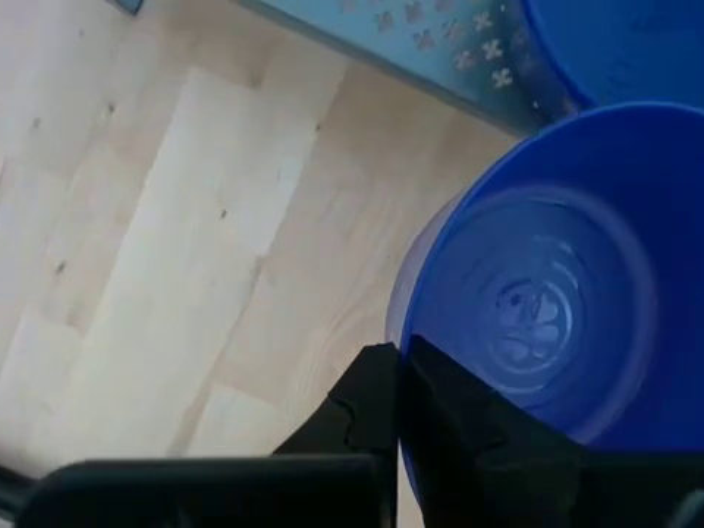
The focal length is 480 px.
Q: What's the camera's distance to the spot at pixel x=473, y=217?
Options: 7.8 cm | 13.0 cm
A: 13.0 cm
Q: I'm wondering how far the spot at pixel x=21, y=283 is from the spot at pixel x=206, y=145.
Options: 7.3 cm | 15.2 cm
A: 15.2 cm
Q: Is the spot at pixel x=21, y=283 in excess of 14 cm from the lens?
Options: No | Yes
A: Yes
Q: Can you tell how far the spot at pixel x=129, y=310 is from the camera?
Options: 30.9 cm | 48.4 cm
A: 30.9 cm
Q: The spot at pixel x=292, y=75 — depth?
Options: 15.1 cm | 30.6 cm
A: 30.6 cm
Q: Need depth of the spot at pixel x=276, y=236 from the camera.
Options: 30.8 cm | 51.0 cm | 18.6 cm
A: 30.8 cm
